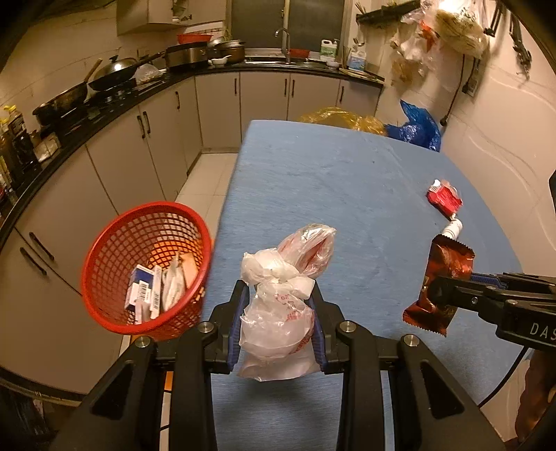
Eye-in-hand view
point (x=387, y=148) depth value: 49.8 cm.
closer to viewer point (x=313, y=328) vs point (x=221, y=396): Point (x=313, y=328).
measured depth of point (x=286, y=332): 8.3 cm.
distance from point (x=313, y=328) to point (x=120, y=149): 98.2 cm.
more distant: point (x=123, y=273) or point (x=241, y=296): Point (x=123, y=273).
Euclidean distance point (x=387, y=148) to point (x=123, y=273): 67.2 cm.
